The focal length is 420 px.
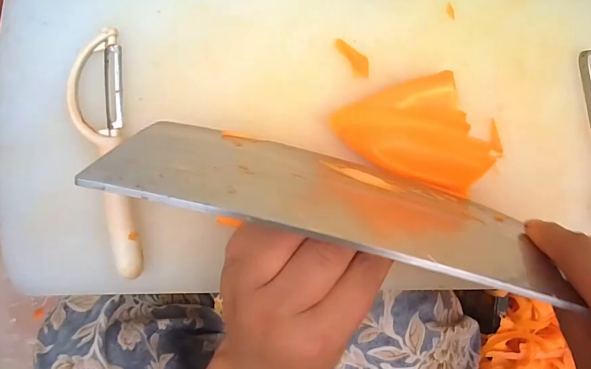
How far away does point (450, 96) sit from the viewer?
22.5 cm

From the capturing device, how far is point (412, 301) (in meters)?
0.269

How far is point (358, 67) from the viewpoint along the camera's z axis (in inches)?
9.25

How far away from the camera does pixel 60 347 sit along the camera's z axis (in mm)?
217

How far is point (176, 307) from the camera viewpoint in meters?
0.319

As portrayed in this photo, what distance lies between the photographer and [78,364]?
0.211m

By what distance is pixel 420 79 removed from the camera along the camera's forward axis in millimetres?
232

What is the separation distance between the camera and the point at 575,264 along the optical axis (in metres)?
0.139

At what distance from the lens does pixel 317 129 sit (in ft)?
0.777
